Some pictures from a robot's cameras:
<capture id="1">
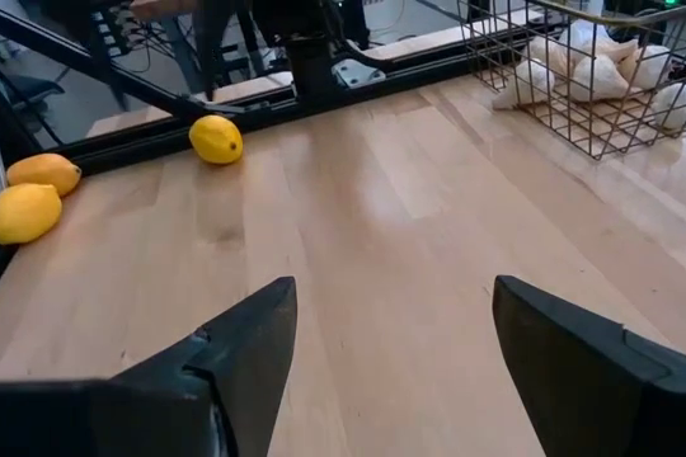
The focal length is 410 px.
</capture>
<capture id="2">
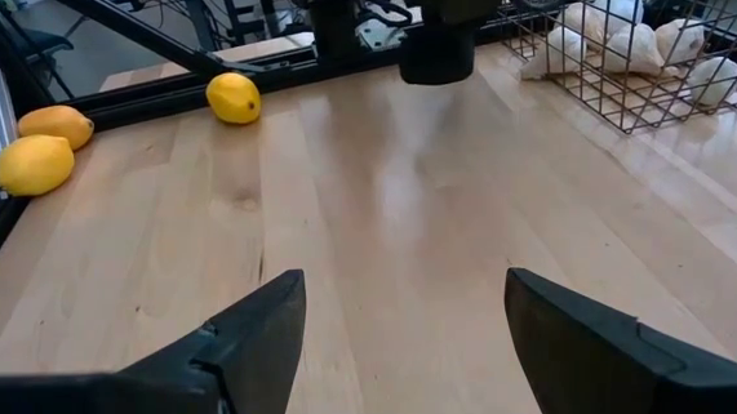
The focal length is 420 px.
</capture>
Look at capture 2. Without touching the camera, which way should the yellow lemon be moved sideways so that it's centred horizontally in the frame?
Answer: right
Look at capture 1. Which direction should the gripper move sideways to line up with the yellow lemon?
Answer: left
